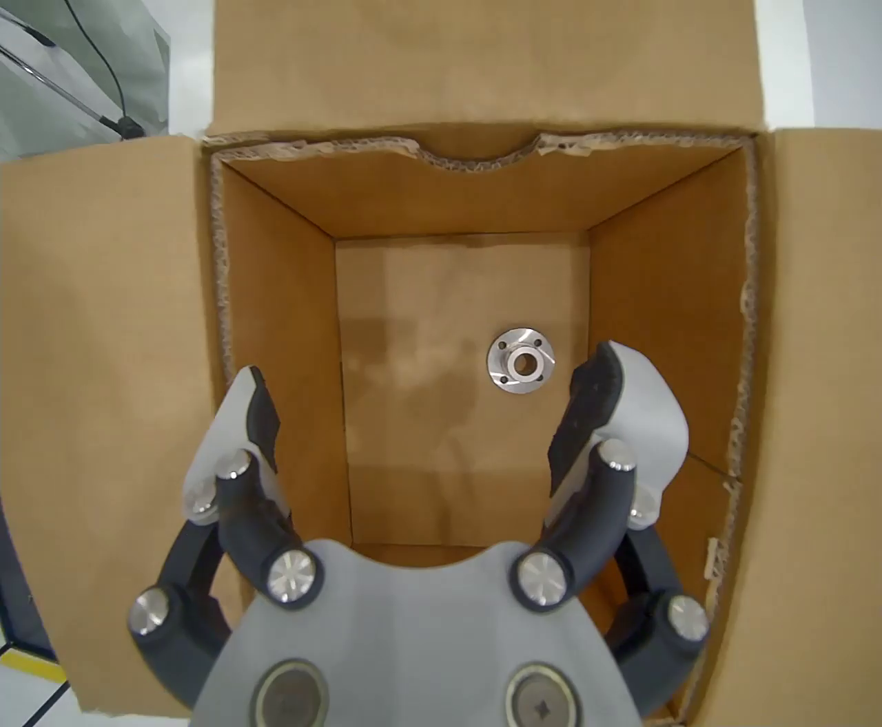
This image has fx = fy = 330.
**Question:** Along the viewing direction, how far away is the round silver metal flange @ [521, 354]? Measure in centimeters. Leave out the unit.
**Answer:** 28.1

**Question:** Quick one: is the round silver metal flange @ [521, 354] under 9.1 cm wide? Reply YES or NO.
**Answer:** YES

